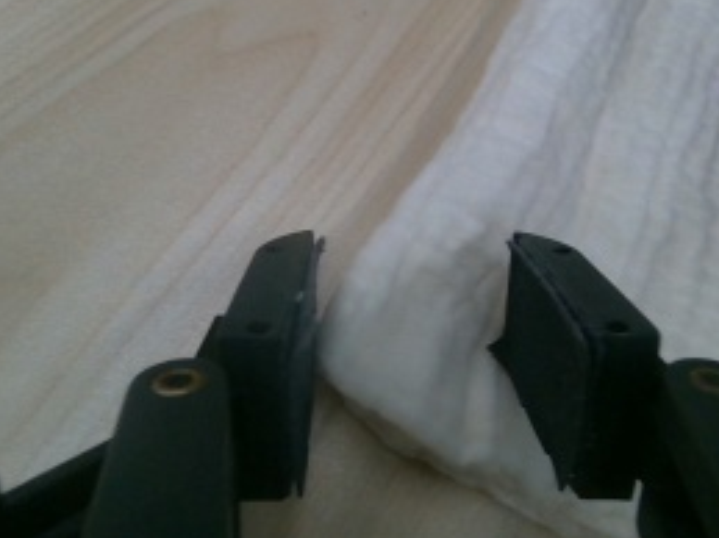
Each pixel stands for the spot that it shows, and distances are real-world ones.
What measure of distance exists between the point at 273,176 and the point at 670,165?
0.094 metres

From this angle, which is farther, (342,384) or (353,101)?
(353,101)

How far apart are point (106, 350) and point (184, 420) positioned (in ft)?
0.160

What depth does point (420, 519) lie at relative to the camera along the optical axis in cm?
10.4

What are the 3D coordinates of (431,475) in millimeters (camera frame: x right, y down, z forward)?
(13, 36, 108)

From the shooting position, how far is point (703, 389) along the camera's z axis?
6.7 centimetres

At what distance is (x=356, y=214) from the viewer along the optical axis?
12.5 centimetres

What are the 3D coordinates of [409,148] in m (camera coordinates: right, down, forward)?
(0.011, -0.027, 0.135)

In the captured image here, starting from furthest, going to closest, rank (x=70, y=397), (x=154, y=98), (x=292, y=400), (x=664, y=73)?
(x=664, y=73) → (x=154, y=98) → (x=70, y=397) → (x=292, y=400)

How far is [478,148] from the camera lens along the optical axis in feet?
0.423

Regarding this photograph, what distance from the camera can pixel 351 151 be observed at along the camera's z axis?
5.16 inches

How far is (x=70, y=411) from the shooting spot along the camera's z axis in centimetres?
9.9

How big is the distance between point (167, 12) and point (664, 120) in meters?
0.123

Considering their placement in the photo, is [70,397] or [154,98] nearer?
[70,397]

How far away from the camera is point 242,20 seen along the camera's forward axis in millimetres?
139

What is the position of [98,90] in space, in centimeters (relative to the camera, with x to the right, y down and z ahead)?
(-5.5, -3.8, 12.4)

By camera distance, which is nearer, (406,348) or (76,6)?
(406,348)

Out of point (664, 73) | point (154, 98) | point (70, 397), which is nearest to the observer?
point (70, 397)

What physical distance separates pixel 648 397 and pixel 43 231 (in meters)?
0.102

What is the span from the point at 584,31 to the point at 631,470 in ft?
0.369

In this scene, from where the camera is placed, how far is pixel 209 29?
0.136 metres

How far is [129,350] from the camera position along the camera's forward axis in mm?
105

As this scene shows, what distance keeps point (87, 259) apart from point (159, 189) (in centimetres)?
1.9
